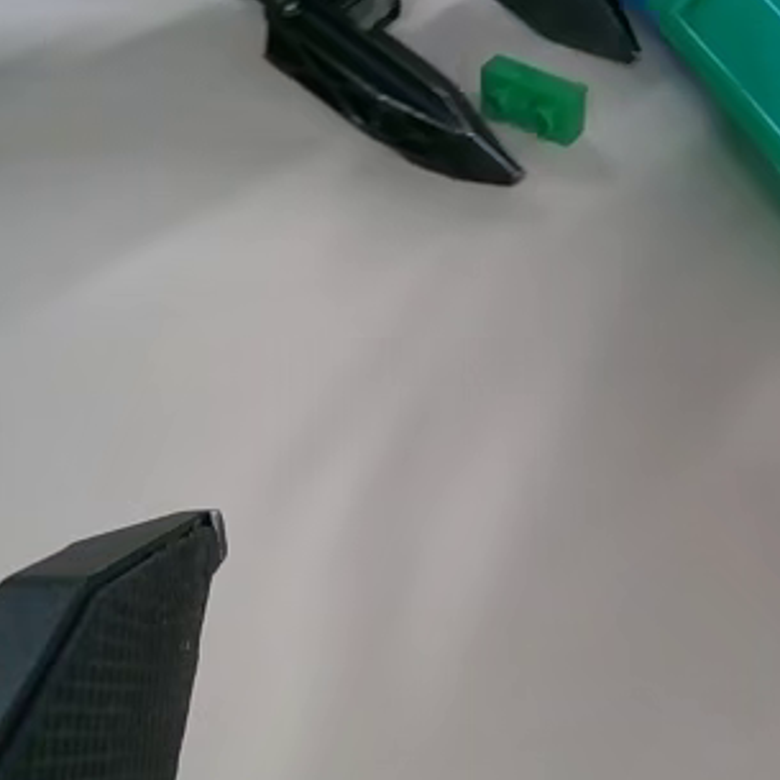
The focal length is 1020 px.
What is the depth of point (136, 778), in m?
0.079
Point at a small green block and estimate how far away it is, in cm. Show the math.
Pixel: (522, 95)
Edges: (482, 82), (583, 118)
Size in pixels = √((583 − 482)² + (118 − 82)²) = 107 px
Physical size ≈ 3.2 cm
Distance from the camera = focal length × physical size / size in pixels = 1020 × 3.2 / 107 = 30.5 cm
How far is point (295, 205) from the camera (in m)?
0.277
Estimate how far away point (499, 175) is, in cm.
28.0
